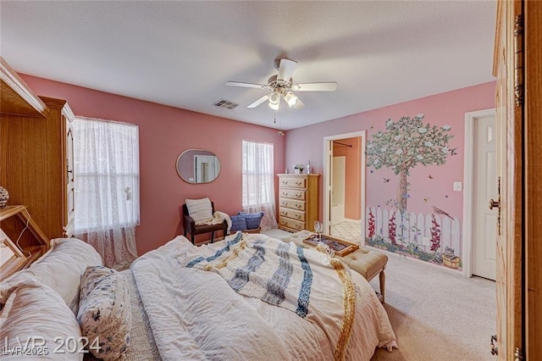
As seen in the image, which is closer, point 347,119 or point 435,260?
point 435,260

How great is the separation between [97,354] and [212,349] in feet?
1.46

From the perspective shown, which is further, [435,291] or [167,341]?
[435,291]

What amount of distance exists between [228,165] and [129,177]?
1725 mm

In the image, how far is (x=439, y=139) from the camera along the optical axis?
9.71 feet

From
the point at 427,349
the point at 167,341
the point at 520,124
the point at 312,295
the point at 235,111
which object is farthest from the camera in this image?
the point at 235,111

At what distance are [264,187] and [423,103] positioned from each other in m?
3.28

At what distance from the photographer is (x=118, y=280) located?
1.14 m

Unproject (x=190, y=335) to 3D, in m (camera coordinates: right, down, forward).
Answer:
(-0.39, 0.75, 1.02)

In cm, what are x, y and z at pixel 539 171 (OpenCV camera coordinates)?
(52, -2, 40)

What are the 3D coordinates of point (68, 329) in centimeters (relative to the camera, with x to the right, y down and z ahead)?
(-76, 56, 79)

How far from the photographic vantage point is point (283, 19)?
155cm

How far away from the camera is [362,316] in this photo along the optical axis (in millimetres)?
1355

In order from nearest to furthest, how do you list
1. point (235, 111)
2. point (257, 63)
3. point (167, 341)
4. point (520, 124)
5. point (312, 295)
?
point (520, 124) < point (167, 341) < point (312, 295) < point (257, 63) < point (235, 111)

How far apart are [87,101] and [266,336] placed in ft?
11.5

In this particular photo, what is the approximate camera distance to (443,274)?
9.21 ft

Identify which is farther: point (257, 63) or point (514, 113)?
point (257, 63)

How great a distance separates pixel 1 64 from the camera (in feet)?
3.22

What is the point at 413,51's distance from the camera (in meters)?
1.92

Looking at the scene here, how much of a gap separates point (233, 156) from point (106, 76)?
235cm

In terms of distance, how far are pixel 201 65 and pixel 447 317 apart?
345cm

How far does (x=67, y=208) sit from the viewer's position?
1823mm

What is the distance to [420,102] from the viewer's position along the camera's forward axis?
10.2 ft
